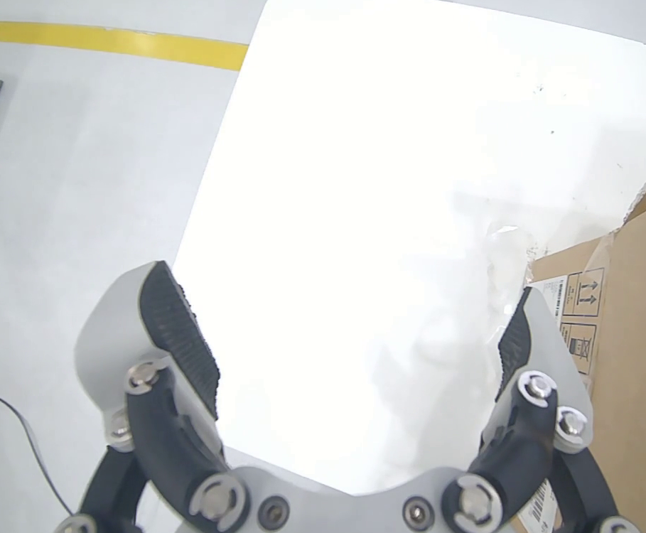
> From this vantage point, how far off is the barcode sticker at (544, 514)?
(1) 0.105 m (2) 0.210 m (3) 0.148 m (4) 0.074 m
2
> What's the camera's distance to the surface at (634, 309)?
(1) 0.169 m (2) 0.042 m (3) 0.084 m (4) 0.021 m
1
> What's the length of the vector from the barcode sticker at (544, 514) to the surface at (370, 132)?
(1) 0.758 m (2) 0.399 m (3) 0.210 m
2
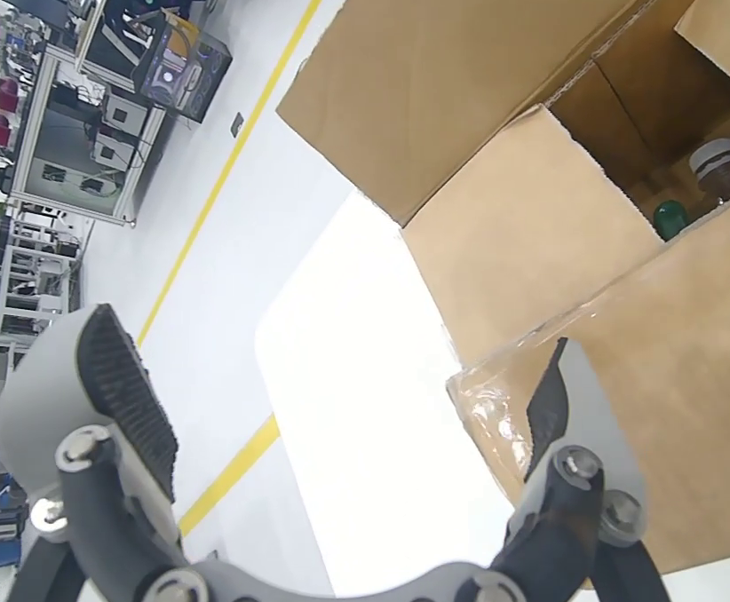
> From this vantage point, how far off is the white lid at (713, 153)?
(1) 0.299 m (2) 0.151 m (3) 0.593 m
1
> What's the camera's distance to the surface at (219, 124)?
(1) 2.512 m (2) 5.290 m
1
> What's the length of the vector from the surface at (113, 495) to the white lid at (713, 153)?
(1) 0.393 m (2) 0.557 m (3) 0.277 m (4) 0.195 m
1
